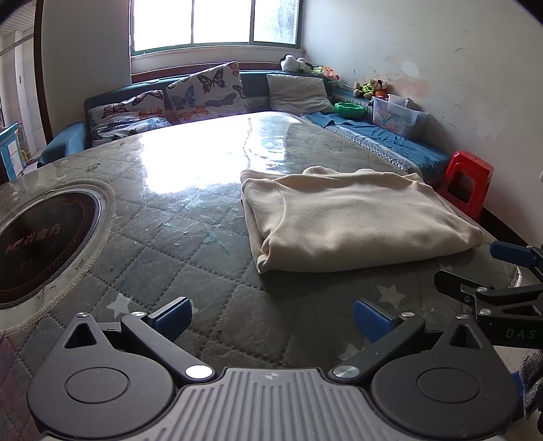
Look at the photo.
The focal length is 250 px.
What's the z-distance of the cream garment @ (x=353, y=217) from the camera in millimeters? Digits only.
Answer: 238
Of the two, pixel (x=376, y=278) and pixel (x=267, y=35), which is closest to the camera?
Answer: pixel (x=376, y=278)
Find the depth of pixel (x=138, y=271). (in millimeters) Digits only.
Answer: 197
